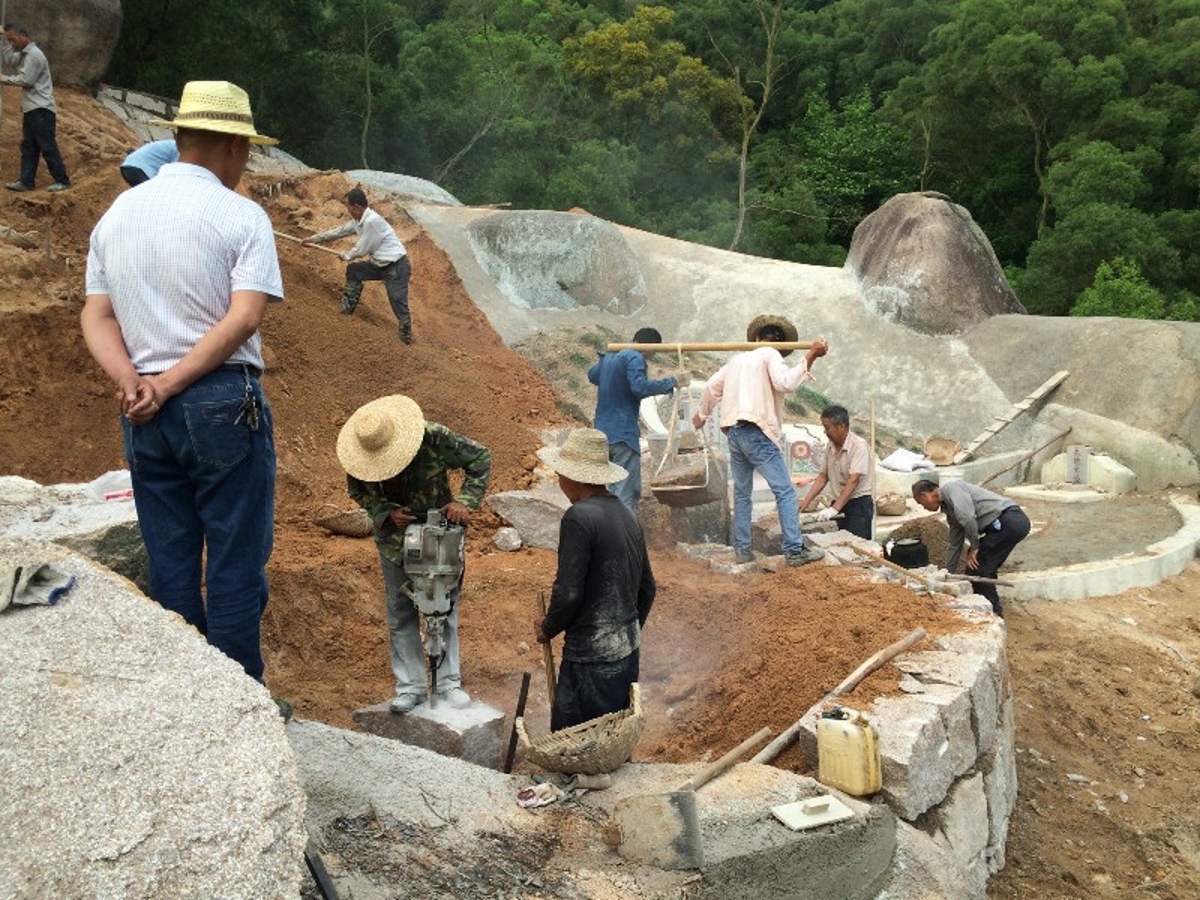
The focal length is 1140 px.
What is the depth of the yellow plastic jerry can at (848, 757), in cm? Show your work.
Edges: (848, 708), (849, 795)
True size ≈ 34.1 cm
Size in pixels = √((849 - 848)² + (795 - 708)²) = 87 px
Depth = focal length × true size / size in pixels = 1140 × 34.1 / 87 = 446.8 cm
